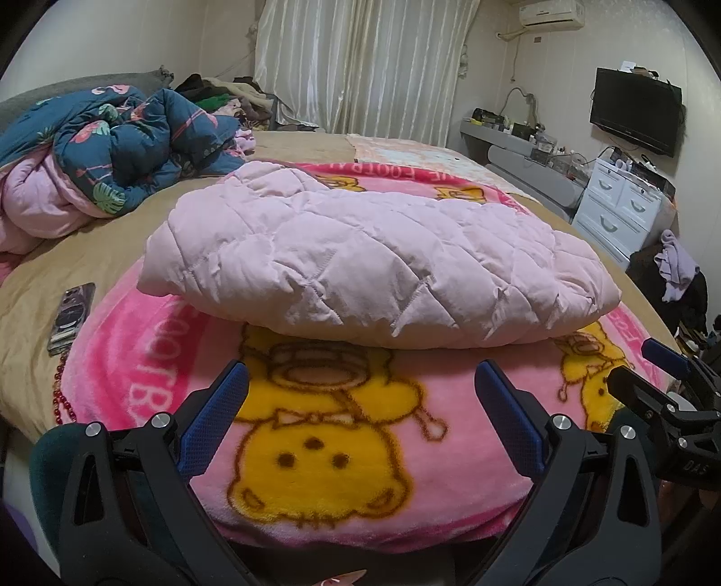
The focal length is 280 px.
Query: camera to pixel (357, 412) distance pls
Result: Roughly 23 centimeters.
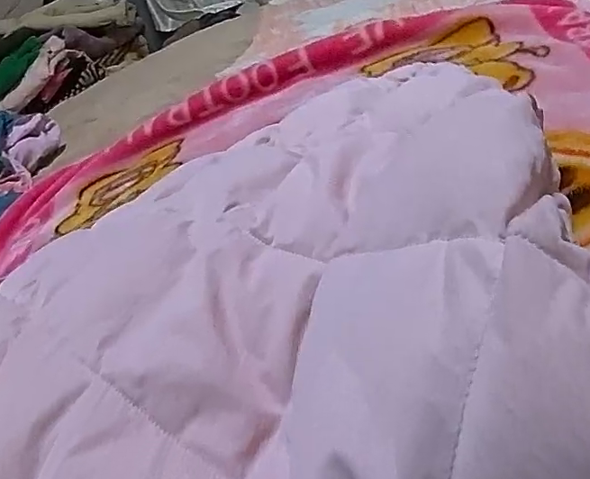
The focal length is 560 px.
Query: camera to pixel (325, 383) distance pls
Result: Roughly 13 centimeters.
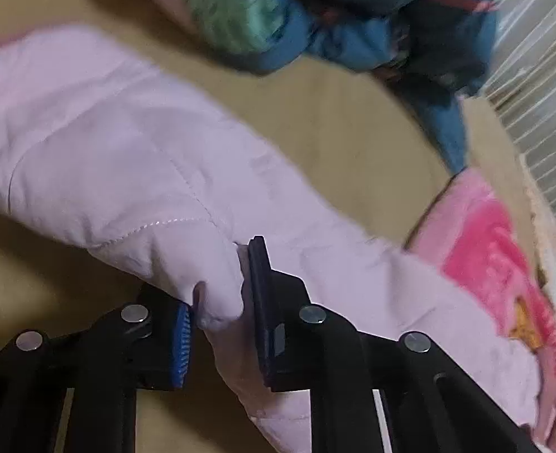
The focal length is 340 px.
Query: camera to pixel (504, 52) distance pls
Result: Roughly 180 centimeters.
